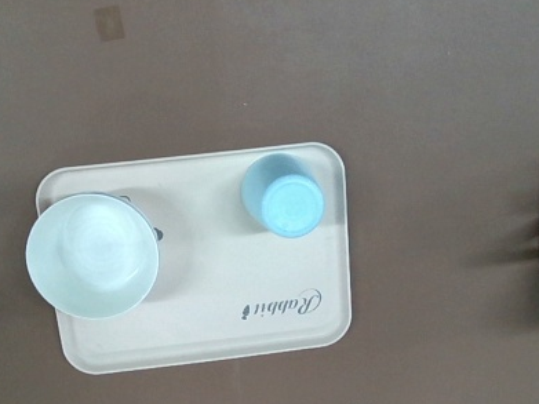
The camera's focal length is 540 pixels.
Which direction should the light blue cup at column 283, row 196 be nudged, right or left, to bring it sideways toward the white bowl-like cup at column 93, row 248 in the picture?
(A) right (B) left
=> B
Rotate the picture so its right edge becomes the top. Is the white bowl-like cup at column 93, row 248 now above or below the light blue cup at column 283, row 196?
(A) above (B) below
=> B
